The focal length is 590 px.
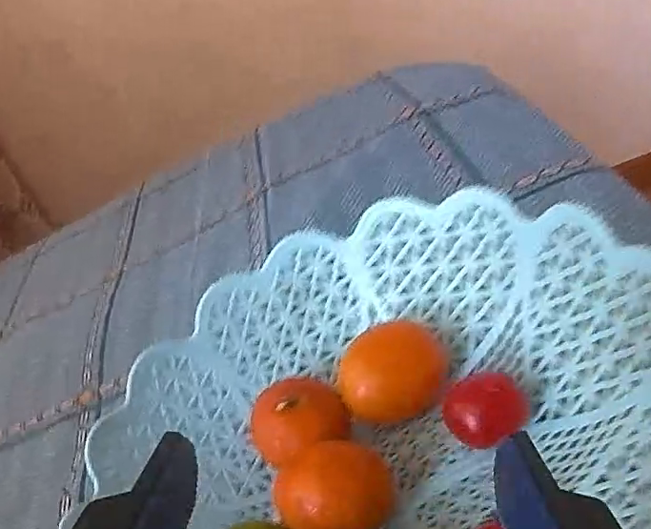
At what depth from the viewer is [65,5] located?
3.232 feet

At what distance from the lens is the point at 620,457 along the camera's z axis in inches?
5.90

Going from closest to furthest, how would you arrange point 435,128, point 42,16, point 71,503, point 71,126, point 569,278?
point 569,278
point 71,503
point 435,128
point 42,16
point 71,126

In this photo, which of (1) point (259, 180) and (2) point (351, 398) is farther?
(1) point (259, 180)

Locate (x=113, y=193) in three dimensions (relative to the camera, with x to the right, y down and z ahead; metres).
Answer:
(-0.461, -0.159, 1.217)

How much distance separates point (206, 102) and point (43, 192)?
1.391 ft

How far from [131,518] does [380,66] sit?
1148 mm

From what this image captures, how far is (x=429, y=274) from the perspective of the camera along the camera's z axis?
234 millimetres

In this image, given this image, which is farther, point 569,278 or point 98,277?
point 98,277

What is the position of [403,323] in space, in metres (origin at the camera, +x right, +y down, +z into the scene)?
(0.029, 0.022, 0.216)

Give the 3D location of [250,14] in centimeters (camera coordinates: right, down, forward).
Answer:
(-14.6, -48.0, 104.9)

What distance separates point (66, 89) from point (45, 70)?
0.06 meters

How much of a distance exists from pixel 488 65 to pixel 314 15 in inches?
14.85

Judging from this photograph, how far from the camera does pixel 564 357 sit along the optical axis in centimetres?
18.9

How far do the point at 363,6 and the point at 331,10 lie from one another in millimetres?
64

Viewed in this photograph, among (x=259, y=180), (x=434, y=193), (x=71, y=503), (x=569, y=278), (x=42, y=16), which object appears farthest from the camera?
(x=42, y=16)

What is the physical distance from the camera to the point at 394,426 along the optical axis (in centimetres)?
21.7

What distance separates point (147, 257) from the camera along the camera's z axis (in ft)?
1.40

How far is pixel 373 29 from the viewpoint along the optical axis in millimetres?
1090

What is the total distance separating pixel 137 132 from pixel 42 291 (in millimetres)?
761

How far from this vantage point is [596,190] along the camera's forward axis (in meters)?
0.28

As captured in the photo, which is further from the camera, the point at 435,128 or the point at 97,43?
the point at 97,43

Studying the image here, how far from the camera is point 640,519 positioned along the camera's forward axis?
12.7 cm
